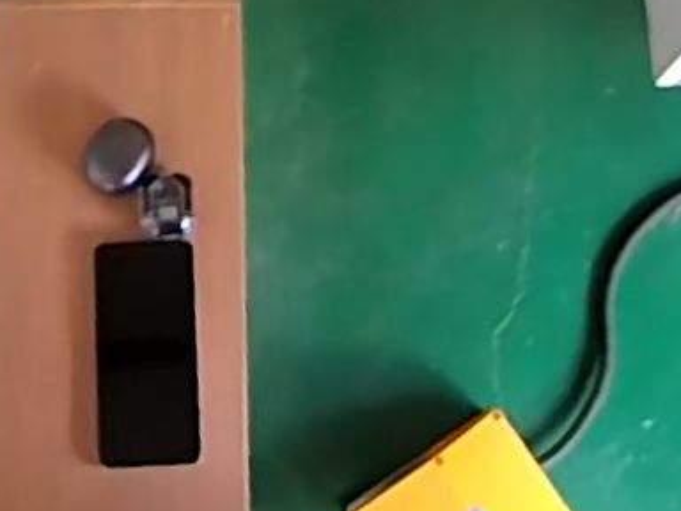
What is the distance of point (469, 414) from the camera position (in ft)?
4.452

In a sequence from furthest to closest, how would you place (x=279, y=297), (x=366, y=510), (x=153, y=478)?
(x=279, y=297) > (x=366, y=510) > (x=153, y=478)

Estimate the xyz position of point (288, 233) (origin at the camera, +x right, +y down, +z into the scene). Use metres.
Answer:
(-0.061, -0.026, 1.352)

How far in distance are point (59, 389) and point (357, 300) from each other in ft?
1.889

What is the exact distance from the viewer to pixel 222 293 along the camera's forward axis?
839 millimetres

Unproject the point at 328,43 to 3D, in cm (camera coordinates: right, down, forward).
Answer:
(-1.5, -25.8, 142.4)

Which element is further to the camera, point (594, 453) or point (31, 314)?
point (594, 453)

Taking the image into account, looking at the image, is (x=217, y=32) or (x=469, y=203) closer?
(x=217, y=32)

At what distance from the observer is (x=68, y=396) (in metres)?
0.810

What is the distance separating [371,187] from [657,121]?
335 millimetres

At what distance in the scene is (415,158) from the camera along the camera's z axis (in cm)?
140.0

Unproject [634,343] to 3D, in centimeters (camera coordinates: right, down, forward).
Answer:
(32.1, 9.6, 132.5)

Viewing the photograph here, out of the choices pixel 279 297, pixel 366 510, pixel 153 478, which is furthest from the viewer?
pixel 279 297

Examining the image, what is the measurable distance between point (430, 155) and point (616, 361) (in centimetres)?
31.4

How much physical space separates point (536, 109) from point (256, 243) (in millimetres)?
352

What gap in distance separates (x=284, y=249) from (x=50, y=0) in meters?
0.530

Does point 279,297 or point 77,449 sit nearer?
point 77,449

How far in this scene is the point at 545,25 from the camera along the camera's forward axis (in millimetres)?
1340

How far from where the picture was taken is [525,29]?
1.347 meters

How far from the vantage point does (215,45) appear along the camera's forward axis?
0.870m

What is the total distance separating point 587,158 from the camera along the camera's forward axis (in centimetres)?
135.3

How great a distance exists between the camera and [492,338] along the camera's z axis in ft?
4.396

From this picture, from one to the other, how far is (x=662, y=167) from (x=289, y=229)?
431 mm
